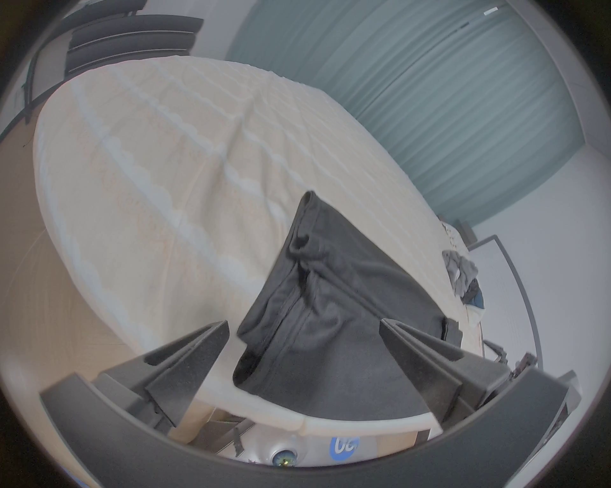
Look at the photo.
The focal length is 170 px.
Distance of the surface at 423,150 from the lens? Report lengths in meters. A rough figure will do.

It's 1.14 m away.

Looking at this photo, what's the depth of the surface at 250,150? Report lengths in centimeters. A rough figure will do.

Around 18 cm.

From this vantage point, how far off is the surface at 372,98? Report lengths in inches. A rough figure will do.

Roughly 40 in.

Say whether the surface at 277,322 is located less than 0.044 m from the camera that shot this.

No

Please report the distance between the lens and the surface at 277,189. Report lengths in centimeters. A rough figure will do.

Around 18 cm.

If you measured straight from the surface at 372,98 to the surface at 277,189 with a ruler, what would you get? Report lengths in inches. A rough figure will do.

Straight line: 61 in.

